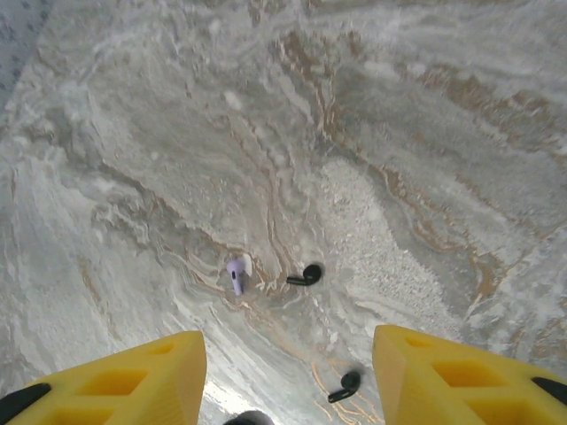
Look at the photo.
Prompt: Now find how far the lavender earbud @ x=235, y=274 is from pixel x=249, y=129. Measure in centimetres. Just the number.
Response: 14.9

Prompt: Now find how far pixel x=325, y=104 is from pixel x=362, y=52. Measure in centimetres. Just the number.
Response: 6.1

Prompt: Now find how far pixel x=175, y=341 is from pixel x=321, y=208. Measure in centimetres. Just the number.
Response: 23.6

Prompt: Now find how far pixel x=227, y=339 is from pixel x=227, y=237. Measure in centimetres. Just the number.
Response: 9.5

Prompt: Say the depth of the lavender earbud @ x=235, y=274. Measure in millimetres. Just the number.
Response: 316

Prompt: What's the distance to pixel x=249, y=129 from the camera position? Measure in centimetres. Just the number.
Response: 35.9

